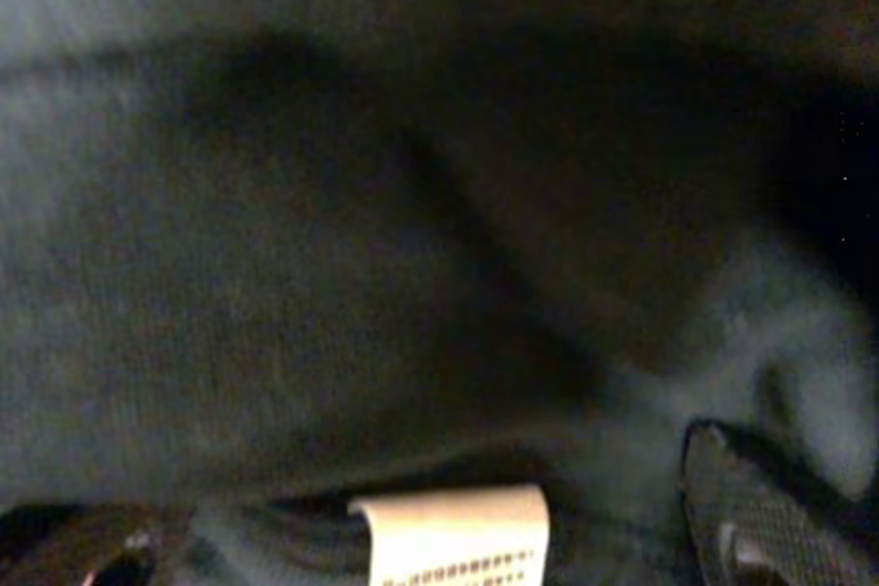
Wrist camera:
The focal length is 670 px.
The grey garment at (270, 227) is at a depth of 86 millimetres.
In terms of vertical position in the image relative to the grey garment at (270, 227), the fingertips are further down.
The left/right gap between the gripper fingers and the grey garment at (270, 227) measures 22 millimetres left.
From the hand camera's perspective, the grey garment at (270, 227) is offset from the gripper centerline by 34 millimetres up.
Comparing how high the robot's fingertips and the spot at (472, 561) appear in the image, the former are higher.
